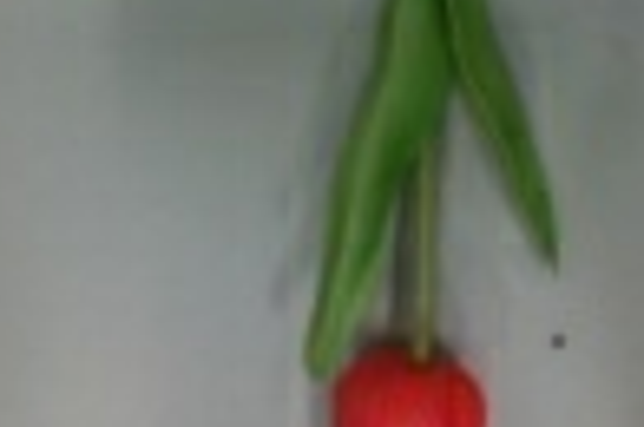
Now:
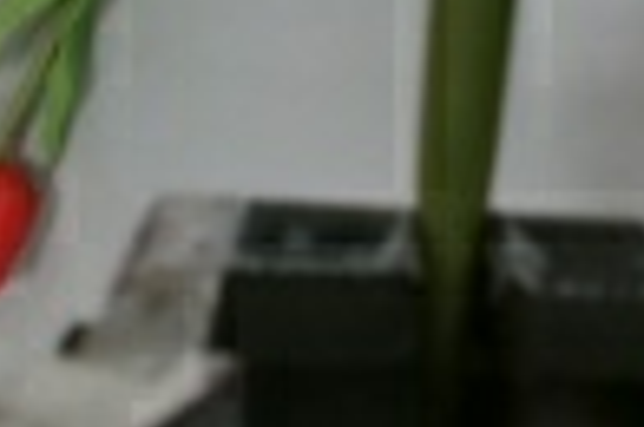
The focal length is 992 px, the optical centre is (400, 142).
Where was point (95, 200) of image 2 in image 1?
out of view
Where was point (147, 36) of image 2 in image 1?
out of view
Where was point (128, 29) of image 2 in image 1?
out of view
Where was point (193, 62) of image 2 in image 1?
out of view
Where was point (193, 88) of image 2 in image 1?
out of view
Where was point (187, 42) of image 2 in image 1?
out of view
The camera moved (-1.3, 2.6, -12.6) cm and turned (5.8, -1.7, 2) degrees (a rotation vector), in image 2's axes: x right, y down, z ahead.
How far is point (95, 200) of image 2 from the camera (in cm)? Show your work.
In image 1: out of view, so can't triangulate
Depth by eye ~ 34.0 cm
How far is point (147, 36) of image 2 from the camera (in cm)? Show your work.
In image 1: out of view, so can't triangulate
Depth by eye ~ 32.3 cm
